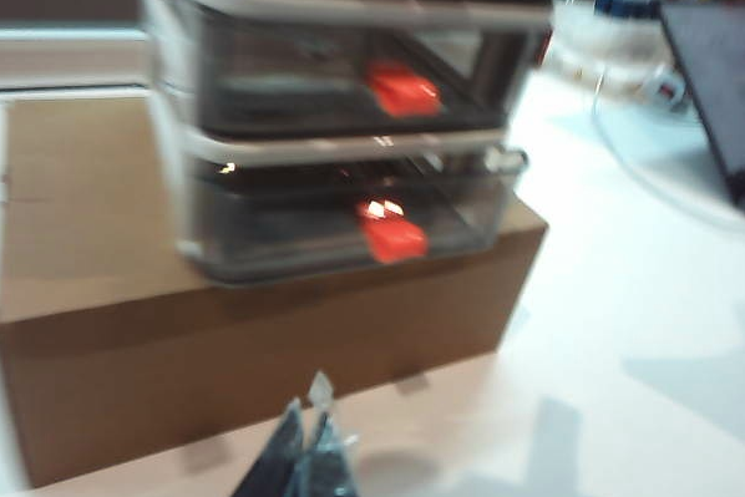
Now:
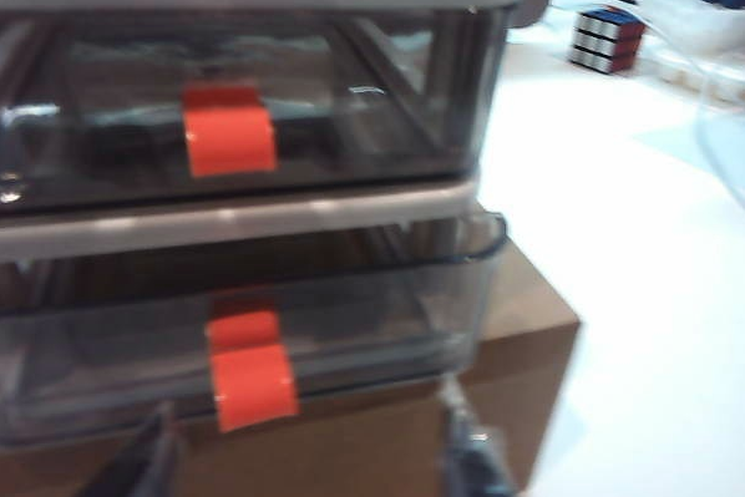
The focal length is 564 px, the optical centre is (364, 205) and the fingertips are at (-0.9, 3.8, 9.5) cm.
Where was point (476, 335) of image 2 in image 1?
[495, 230]
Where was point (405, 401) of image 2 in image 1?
[443, 274]
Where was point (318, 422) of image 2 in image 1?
[391, 286]
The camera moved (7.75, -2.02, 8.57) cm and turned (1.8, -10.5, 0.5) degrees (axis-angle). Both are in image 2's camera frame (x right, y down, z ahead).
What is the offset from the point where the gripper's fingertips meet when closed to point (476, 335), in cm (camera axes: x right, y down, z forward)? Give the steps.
Same point in image 1: (495, 230)
Lens distortion: small
With the camera's turn undone = (495, 230) rotated by (-1.8, 10.5, -0.5) degrees = (611, 248)
Shift in x = 611 - 476 = 135 px
Pixels from centre = 611 - 364 = 247 px
Depth = (focal length * move right - pixels from centre * move ahead) / shift = (564 * 7.75 - 247 * 8.57) / 135 = (4371 - 2116.79) / 135 = 2254.21 / 135 = 16.7 cm
Right of the camera = (x - centre x) * depth / focal length = (476 - 364) * 16.7 / 564 = 3.3 cm
Down from the camera = (y - centre y) * depth / focal length = (335 - 205) * 16.7 / 564 = 3.8 cm
From the fingertips = (right, down, depth) - fingertips = (3.3, 3.8, 16.7) - (-0.9, 3.8, 9.5) = (4.2, 0.0, 7.2) cm
Between the fingers? no
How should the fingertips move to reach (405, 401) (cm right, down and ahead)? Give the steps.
Same point in image 1: (443, 274)
Lens distortion: small
With the camera's turn undone = (443, 274) rotated by (-1.8, 10.5, -0.5) degrees = (554, 294)
Shift in x = 554 - 405 = 149 px
Pixels from centre = 554 - 364 = 190 px
Depth = (focal length * move right - pixels from centre * move ahead) / shift = (564 * 7.75 - 190 * 8.57) / 149 = (4371 - 1628.3) / 149 = 2742.7 / 149 = 18.4 cm
Right of the camera = (x - centre x) * depth / focal length = (405 - 364) * 18.4 / 564 = 1.3 cm
Down from the camera = (y - centre y) * depth / focal length = (401 - 205) * 18.4 / 564 = 6.4 cm
From the fingertips = (right, down, depth) - fingertips = (1.3, 6.4, 18.4) - (-0.9, 3.8, 9.5) = (2.2, 2.6, 8.9) cm
Between the fingers? no
